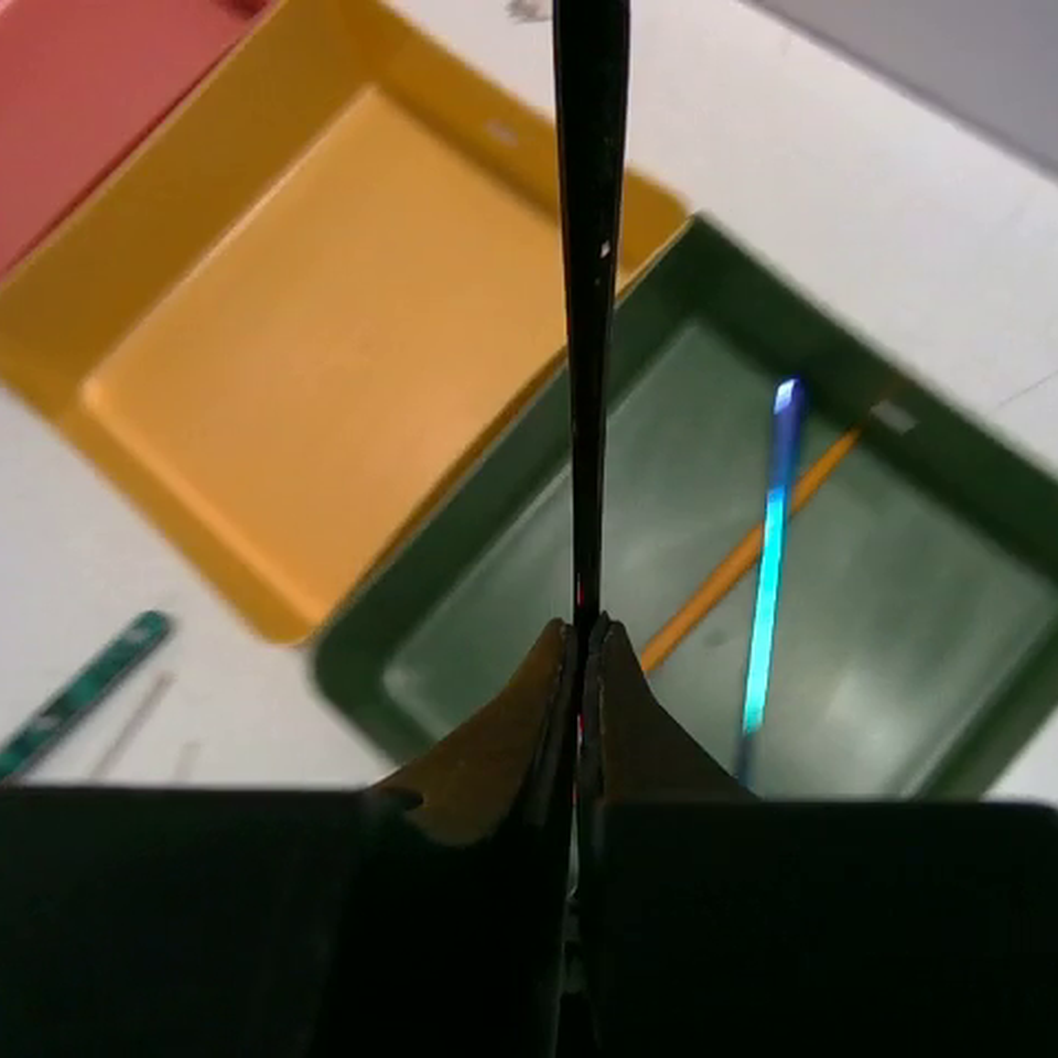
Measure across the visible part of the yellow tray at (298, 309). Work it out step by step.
Actual span ≈ 20.9 cm
Edge pixels: (125, 490), (507, 95)
Span in pixels = √((507 − 125)² + (490 − 95)²) = 549 px
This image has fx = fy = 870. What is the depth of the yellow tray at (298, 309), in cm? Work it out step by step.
Depth = focal length × actual span ÷ span in pixels = 870 × 20.9 ÷ 549 = 33.1 cm
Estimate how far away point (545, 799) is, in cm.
7.7
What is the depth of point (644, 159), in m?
0.36
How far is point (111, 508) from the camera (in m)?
0.35
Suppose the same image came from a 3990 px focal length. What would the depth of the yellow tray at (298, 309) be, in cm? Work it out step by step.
Depth = focal length × actual span ÷ span in pixels = 3990 × 20.9 ÷ 549 = 151.9 cm
